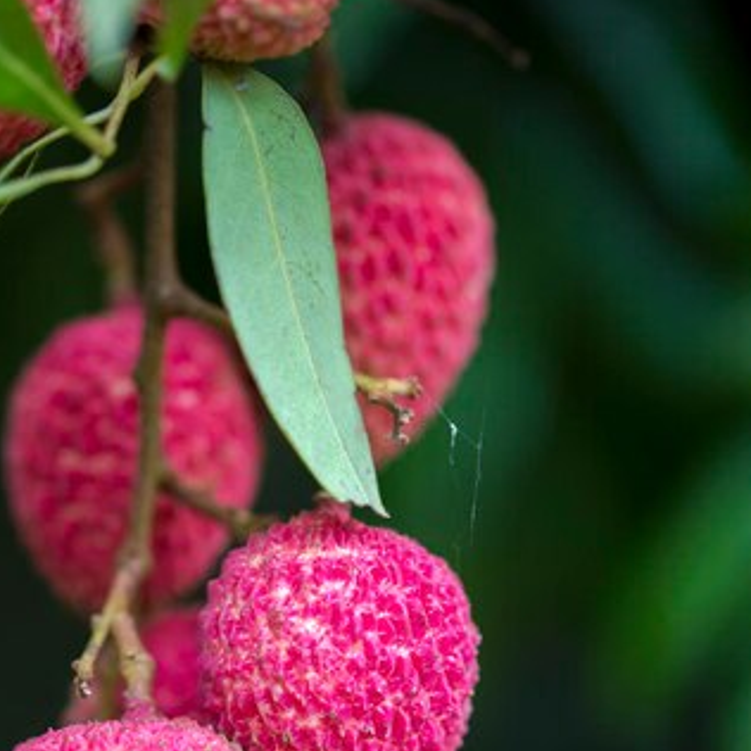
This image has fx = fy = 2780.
Of the branch at (146, 405) and the green leaf at (281, 274), nearest the camera position is the green leaf.
